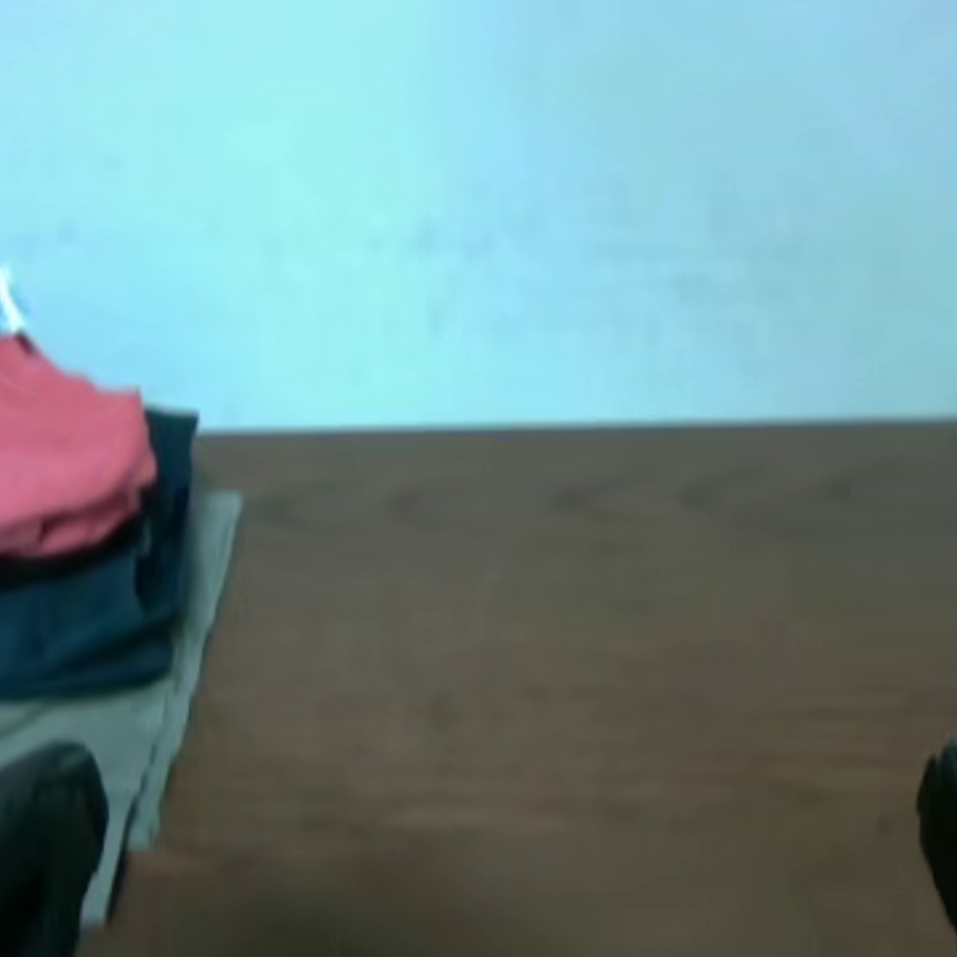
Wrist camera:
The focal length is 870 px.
Going 300 mm along the direction the fingers point: short of the navy garment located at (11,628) still? Write 1 for yes and 0 for no. 0
Quick one: lateral offset from the jaws to the navy garment? Tell me briefly. Approximately 204 mm to the left.
